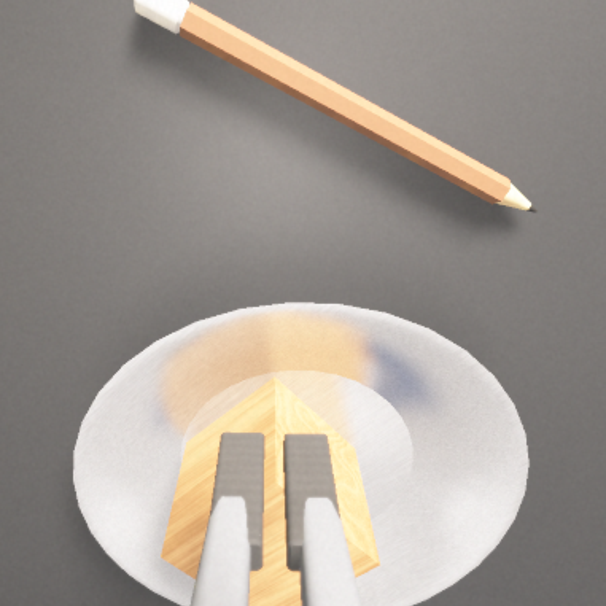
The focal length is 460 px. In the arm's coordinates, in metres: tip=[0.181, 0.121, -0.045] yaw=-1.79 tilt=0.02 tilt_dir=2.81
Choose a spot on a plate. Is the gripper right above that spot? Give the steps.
Plate: pixel (365, 390)
Going straight down, the gripper lands at: (273, 318)
Gap right in the image ≈ 0.035 m
Gap up in the image ≈ -0.039 m
Image right, in the arm's axes = (cos(yaw), sin(yaw)) = (cos(-1.79), sin(-1.79)) = (-0.217, -0.976)
Image up, in the arm's axes = (-sin(yaw), cos(yaw)) = (0.976, -0.217)
Move = gap right * image right + gap up * image up = 0.035 * (-0.217, -0.976) + (-0.039) * (0.976, -0.217) = (-0.046, -0.026) m
New position = tip + move = (0.181, 0.121) + (-0.046, -0.026) = (0.135, 0.095) m
Length of the move = sqrt((-0.046)^2 + (-0.026)^2) = 0.053 m
Lined up (within 0.02 m)? 0.053 >= 0.02, so no
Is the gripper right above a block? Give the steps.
Block: pixel (196, 490)
Going straight down, the gripper lands at: (273, 318)
Gap right in the image ≈ -0.024 m
Gap up in the image ≈ -0.058 m
Image right, in the arm's axes = (cos(yaw), sin(yaw)) = (cos(-1.79), sin(-1.79)) = (-0.217, -0.976)
Image up, in the arm's axes = (-sin(yaw), cos(yaw)) = (0.976, -0.217)
Move = gap right * image right + gap up * image up = -0.024 * (-0.217, -0.976) + (-0.058) * (0.976, -0.217) = (-0.051, 0.036) m
New position = tip + move = (0.181, 0.121) + (-0.051, 0.036) = (0.130, 0.157) m
Length of the move = sqrt((-0.051)^2 + 0.036^2) = 0.062 m
Lined up (within 0.02 m)? 0.062 >= 0.02, so no
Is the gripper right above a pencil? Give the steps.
Pencil: pixel (322, 94)
Going straight down, the gripper lands at: (273, 318)
Gap right in the image ≈ 0.012 m
Gap up in the image ≈ 0.062 m
Image right, in the arm's axes = (cos(yaw), sin(yaw)) = (cos(-1.79), sin(-1.79)) = (-0.217, -0.976)
Image up, in the arm's axes = (-sin(yaw), cos(yaw)) = (0.976, -0.217)
Move = gap right * image right + gap up * image up = 0.012 * (-0.217, -0.976) + 0.062 * (0.976, -0.217) = (0.058, -0.025) m
New position = tip + move = (0.181, 0.121) + (0.058, -0.025) = (0.239, 0.096) m
Length of the move = sqrt(0.058^2 + (-0.025)^2) = 0.063 m
Lined up (within 0.02 m)? 0.063 >= 0.02, so no
